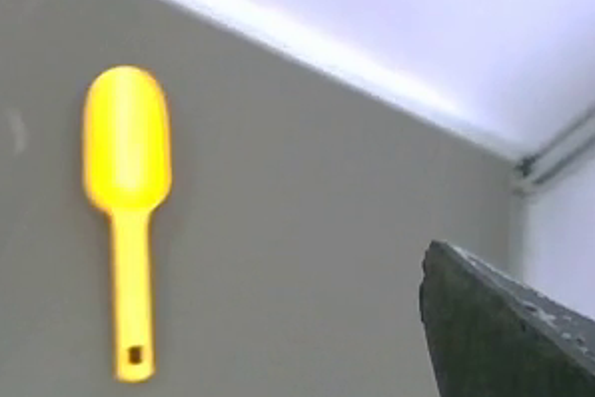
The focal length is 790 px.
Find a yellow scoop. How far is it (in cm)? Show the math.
Position in the image: (126, 108)
Edges: (127, 66), (127, 380)
Span in pixels = 380 - 66 = 314 px
True span ≈ 22.7 cm
Depth = focal length · true span / span in pixels = 790 · 22.7 / 314 = 57.1 cm
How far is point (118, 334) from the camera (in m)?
0.516
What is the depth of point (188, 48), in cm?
70.5
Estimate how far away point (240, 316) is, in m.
0.577
